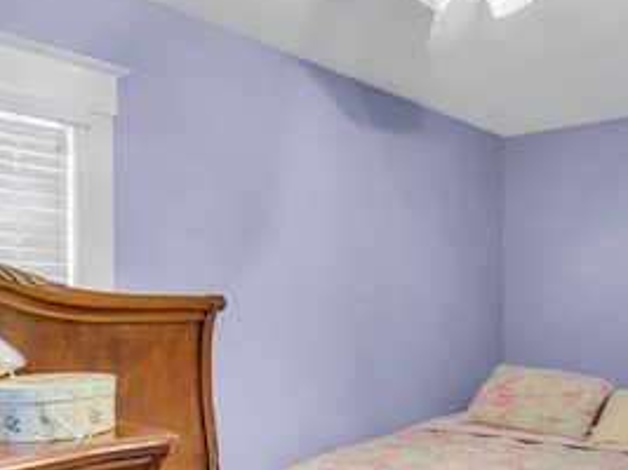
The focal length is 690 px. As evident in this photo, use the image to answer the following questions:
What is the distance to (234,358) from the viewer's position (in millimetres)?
2763

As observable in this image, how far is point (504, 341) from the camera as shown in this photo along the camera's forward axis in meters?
4.25

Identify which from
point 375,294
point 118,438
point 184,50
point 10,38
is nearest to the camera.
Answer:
point 118,438

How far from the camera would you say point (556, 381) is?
3.41 meters

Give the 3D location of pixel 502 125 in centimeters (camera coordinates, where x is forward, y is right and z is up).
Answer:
(408, 113, 65)

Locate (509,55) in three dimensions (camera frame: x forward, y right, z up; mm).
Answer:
(2966, 850, 767)

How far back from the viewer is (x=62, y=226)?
95.6 inches

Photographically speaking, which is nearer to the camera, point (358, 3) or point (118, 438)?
point (118, 438)

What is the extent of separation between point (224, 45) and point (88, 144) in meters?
0.72

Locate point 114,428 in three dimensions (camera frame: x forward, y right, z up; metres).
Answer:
(1.89, -0.52, -0.52)

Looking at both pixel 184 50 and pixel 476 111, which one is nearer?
pixel 184 50

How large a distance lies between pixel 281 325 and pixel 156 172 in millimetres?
804

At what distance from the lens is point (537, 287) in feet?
13.5

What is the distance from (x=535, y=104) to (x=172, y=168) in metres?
2.00

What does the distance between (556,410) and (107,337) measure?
216 cm

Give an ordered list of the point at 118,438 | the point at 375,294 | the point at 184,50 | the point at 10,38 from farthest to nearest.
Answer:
the point at 375,294 → the point at 184,50 → the point at 10,38 → the point at 118,438

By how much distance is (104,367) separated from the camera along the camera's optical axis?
7.42 feet

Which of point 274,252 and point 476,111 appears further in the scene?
point 476,111

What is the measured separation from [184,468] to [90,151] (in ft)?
3.67

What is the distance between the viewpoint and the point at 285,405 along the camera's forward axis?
293cm

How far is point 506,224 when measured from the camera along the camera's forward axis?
4289mm

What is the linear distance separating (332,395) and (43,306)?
1426 millimetres

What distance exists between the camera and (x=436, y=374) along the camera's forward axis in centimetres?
374
